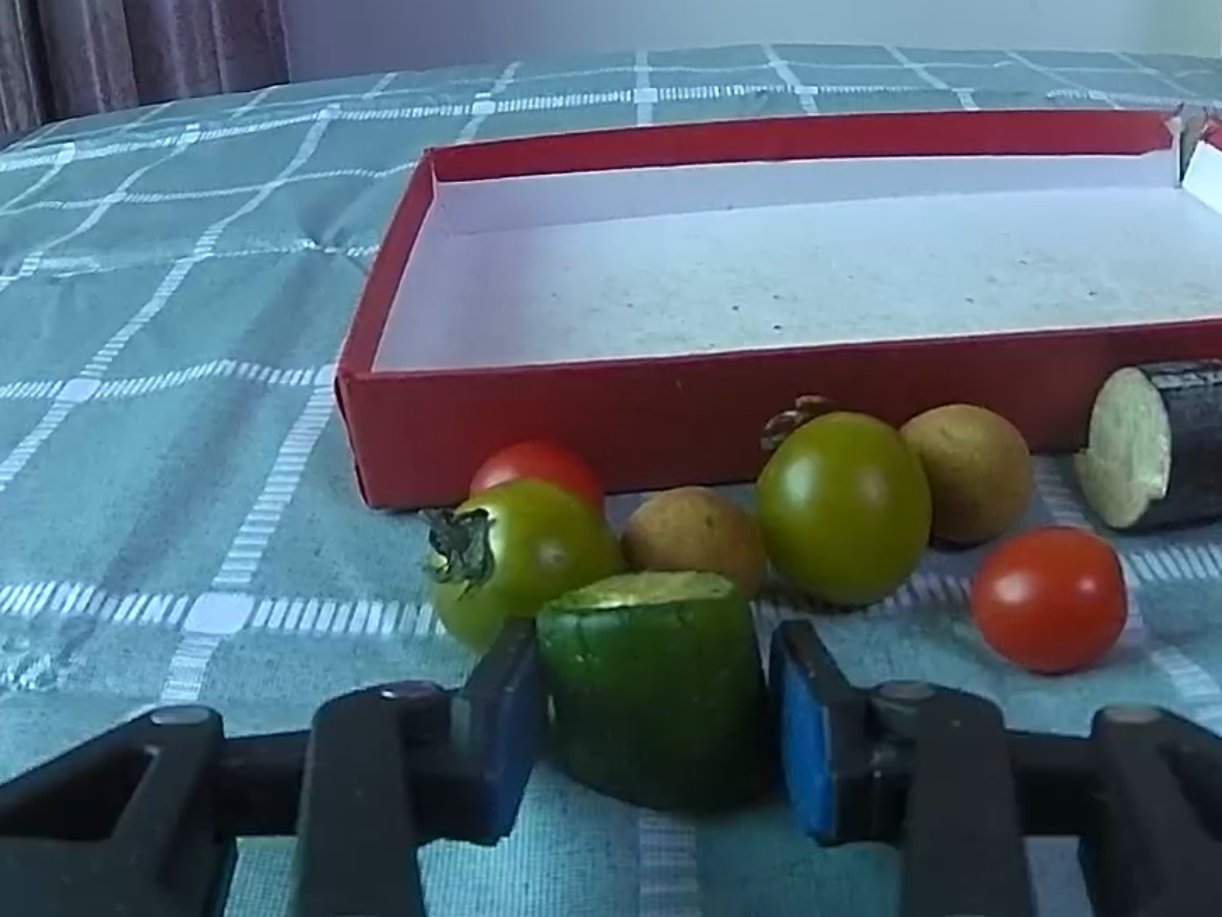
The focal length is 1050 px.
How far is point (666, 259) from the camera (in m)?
0.35
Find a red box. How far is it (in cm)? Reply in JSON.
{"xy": [596, 292], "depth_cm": 32.6}
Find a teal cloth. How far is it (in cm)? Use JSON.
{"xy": [13, 470], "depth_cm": 24.6}
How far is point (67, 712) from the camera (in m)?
0.16
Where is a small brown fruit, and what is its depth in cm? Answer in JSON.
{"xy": [681, 533], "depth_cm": 18.3}
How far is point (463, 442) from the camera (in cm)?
22.0
